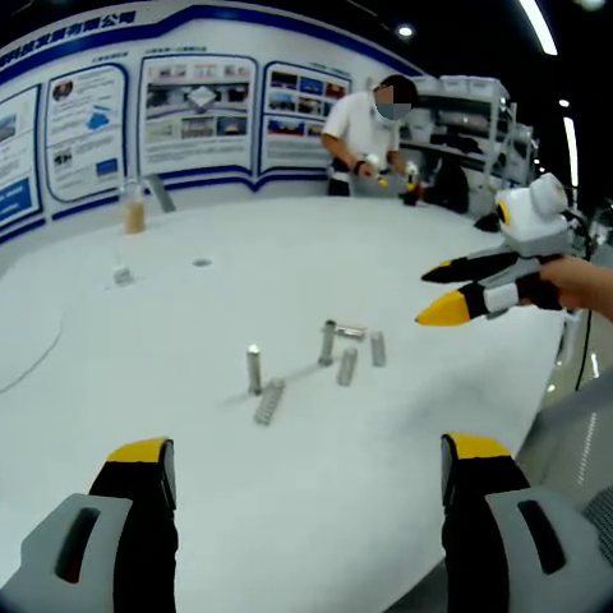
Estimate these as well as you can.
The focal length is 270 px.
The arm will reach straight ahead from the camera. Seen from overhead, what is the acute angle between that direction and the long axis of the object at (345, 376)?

about 14°

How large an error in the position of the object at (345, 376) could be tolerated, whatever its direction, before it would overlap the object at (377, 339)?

about 2.0 cm

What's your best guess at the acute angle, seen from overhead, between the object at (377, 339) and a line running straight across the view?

about 80°

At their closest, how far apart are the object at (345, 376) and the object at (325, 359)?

about 1.2 cm

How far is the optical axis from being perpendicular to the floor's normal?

about 32°

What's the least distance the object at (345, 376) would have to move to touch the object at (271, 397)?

about 6.0 cm

